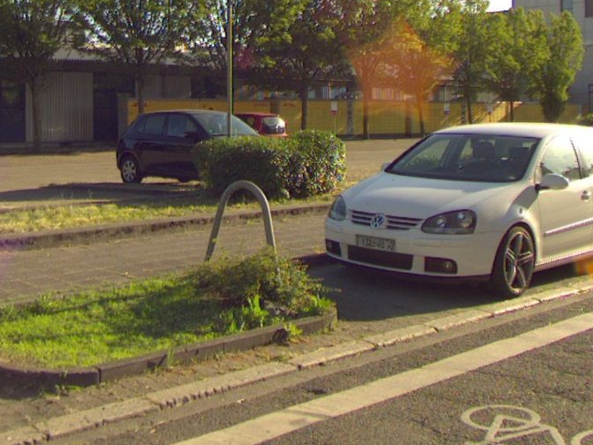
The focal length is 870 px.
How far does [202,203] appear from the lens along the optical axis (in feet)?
38.0

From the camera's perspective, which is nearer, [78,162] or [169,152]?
[169,152]

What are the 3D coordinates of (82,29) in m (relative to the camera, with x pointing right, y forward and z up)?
(-8.66, 34.36, 7.50)

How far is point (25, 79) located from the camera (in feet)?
97.6

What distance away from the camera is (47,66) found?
1201 inches

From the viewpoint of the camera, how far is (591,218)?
9230mm

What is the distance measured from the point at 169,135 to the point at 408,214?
8.80 metres

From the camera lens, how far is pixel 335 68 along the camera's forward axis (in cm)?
4323

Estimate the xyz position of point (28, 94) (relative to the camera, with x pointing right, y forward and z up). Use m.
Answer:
(-10.96, 34.50, 4.96)

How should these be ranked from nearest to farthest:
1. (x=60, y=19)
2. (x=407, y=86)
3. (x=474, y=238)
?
(x=474, y=238) → (x=60, y=19) → (x=407, y=86)

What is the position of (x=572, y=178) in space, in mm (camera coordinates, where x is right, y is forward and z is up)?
(2421, 8537, 405)

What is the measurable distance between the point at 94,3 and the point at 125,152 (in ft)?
54.3

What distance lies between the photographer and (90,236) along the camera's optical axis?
9.31 metres

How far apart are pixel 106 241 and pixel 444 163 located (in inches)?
148

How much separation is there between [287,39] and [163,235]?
28.2m

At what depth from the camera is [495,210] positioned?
8005 mm

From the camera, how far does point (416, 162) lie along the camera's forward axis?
9.35 metres

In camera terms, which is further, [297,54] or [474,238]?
[297,54]

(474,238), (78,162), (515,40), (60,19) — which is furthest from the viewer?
(515,40)

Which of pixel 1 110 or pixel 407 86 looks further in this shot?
pixel 407 86

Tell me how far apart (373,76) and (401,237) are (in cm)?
3760

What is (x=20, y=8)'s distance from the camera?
1239 inches

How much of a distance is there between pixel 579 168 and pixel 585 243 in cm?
69
